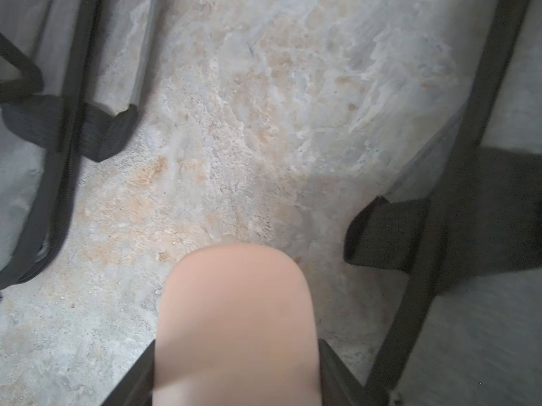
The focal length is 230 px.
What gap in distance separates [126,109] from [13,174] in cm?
9.0

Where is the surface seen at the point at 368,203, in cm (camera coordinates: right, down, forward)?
(5.7, 0.1, 14.8)

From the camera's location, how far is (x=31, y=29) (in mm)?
159

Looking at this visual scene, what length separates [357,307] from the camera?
5.61 inches

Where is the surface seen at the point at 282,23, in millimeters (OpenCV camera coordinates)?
(7, -120, 173)

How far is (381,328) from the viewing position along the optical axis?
0.459 ft

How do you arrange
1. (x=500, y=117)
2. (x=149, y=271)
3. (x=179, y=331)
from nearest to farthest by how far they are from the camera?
(x=179, y=331) < (x=500, y=117) < (x=149, y=271)

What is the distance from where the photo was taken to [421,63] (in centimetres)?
15.4

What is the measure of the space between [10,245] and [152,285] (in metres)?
0.103

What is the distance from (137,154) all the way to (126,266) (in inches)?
3.20

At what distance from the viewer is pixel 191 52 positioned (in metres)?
0.181

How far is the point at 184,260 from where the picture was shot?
0.270 feet

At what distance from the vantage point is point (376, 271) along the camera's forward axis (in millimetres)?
144

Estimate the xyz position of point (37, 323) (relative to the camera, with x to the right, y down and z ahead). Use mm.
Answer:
(-194, 94, 169)

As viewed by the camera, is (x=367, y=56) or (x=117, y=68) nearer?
(x=367, y=56)

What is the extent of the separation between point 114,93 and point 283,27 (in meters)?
0.141

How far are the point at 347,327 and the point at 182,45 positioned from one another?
22.2 cm

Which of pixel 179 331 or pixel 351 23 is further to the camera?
pixel 351 23

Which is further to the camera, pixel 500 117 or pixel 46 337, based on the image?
pixel 46 337

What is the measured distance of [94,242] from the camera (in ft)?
0.559

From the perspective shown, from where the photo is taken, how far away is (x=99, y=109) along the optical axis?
167 mm

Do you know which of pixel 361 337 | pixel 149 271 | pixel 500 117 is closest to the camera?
pixel 500 117

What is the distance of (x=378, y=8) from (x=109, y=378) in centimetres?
30.3
